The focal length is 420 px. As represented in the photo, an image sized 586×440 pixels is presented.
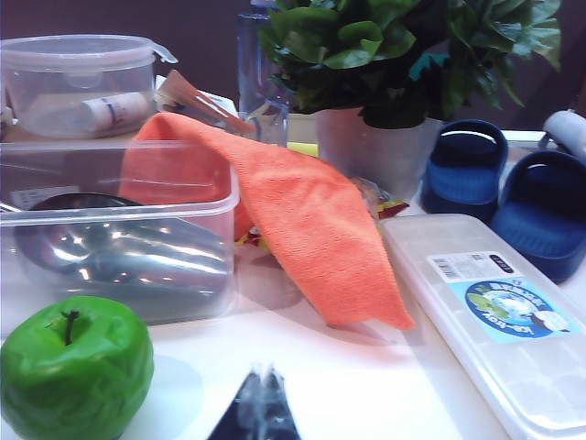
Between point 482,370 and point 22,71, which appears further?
point 22,71

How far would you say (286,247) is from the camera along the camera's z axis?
32.1cm

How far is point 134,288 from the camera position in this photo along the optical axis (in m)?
0.30

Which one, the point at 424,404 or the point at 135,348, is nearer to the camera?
the point at 135,348

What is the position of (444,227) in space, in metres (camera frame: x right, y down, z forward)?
(0.146, 0.009, 0.417)

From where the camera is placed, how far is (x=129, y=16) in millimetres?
591

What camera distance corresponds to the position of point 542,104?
0.70m

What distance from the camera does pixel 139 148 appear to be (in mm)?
396

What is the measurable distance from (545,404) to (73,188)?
16.50 inches

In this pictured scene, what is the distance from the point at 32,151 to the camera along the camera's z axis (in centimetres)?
37.9

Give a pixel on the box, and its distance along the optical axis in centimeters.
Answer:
(184, 206), 28.1 centimeters

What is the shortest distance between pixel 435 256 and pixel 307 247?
0.13 m

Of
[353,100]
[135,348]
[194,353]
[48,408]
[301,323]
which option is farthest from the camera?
[353,100]

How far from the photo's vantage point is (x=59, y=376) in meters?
0.20

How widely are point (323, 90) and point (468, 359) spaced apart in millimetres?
252

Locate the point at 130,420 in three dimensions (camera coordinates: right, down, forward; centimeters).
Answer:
(-9.4, 11.2, 23.3)

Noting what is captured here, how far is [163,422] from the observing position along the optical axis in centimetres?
25.4

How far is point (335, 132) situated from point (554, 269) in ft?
0.81
